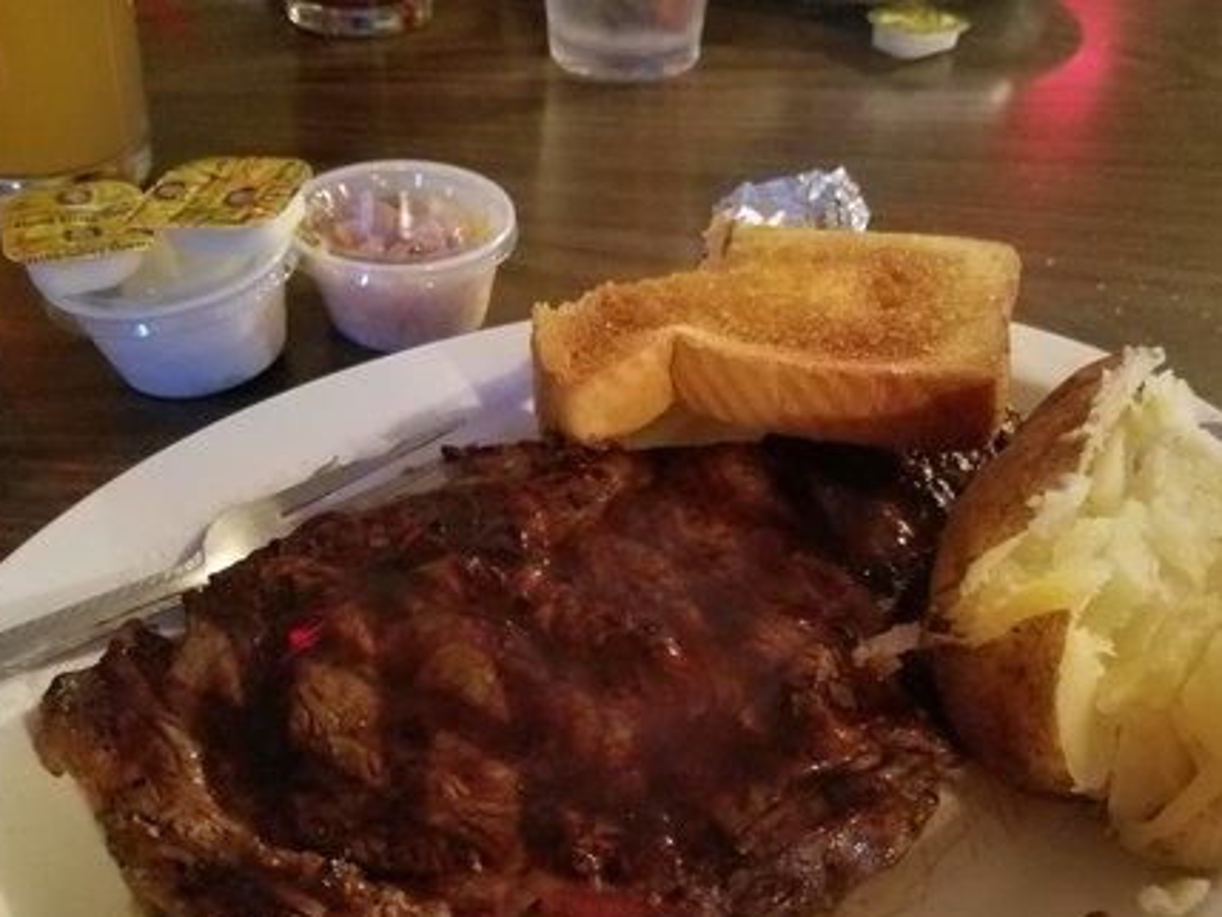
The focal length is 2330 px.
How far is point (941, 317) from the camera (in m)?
0.62
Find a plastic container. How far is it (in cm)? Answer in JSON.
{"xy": [192, 328], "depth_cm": 66.2}
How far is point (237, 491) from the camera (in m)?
0.60
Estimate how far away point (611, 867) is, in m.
0.52
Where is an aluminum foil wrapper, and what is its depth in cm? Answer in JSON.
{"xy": [799, 203], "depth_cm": 75.1}
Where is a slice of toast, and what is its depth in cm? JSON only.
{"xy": [790, 346], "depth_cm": 61.3}
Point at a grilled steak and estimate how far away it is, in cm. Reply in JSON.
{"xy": [517, 724], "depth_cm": 52.9}
